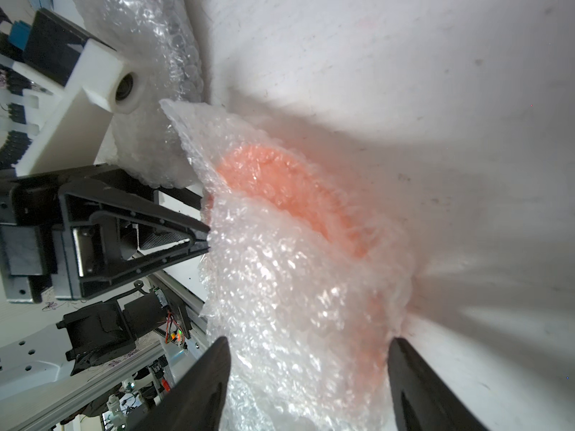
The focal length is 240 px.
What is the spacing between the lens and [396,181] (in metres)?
0.09

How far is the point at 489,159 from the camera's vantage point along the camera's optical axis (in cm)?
7.1

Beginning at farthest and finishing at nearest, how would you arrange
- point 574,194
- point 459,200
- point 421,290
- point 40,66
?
point 40,66, point 421,290, point 459,200, point 574,194

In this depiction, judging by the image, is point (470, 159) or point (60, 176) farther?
point (60, 176)

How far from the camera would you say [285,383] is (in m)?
0.12

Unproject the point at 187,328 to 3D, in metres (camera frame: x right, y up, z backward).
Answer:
(-0.168, -0.177, -0.423)

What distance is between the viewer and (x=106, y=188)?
15.3 cm

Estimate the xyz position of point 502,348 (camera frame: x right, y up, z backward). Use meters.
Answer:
(0.079, -0.046, -0.084)

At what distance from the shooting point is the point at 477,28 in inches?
2.54

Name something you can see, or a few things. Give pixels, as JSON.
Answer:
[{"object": "orange dinner plate", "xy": [277, 179]}]

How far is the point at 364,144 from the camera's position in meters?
0.10

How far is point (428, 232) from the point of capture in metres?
0.09

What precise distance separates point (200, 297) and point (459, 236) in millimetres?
330

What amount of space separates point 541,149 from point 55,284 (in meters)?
0.23

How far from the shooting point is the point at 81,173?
15.9cm

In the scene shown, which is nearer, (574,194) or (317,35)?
(574,194)

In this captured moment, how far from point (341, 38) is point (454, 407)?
118 millimetres

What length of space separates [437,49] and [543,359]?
0.334 feet
